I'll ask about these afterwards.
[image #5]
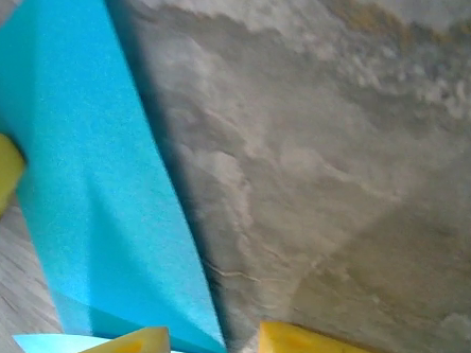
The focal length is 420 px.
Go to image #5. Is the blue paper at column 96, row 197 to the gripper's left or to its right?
Left.
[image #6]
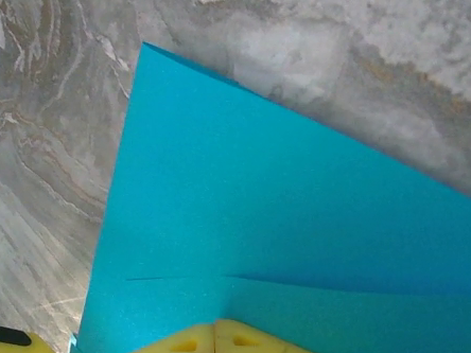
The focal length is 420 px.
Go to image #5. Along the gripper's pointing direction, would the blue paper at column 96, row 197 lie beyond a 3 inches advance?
Nope.
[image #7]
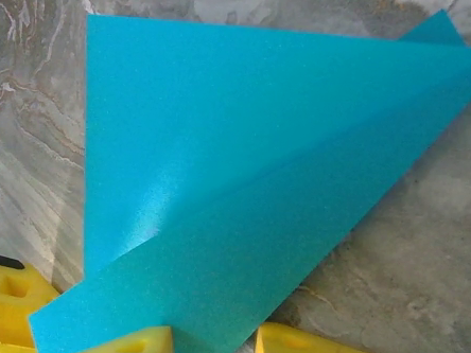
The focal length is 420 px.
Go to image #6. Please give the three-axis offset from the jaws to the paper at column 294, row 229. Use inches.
Right: 0.6 inches, up: 1.2 inches, back: 0.0 inches.
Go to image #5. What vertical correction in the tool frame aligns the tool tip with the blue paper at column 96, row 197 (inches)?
Up: 0.7 inches.
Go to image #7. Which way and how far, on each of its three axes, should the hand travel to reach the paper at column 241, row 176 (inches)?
Right: 0.2 inches, up: 1.5 inches, forward: 0.4 inches.
